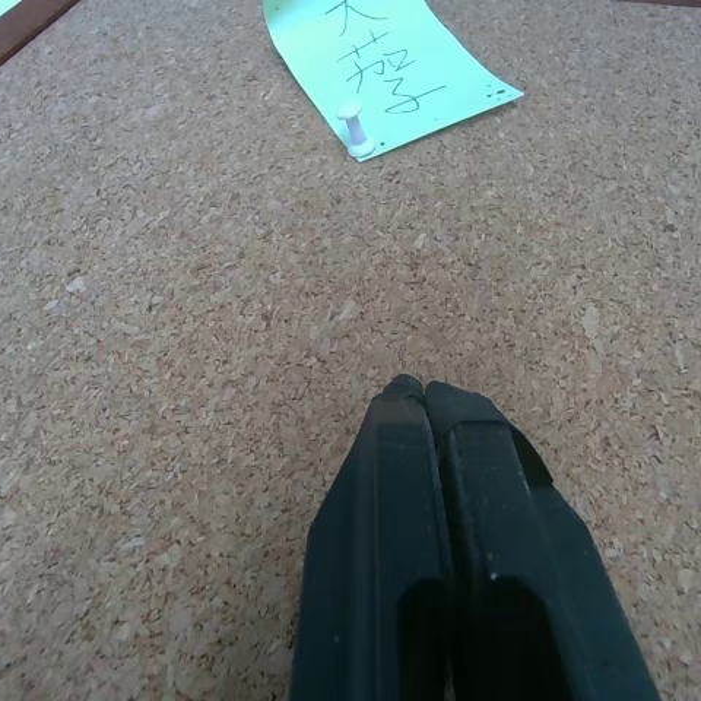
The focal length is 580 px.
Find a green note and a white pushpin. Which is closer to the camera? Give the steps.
Green note: at (381, 54), depth ~ 17.7 cm
White pushpin: at (362, 146), depth ~ 15.0 cm
Compare the depths: 15.0 < 17.7
Closer: white pushpin
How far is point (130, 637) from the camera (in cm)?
8.6
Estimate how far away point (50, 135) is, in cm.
16.0
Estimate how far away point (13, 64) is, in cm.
18.3
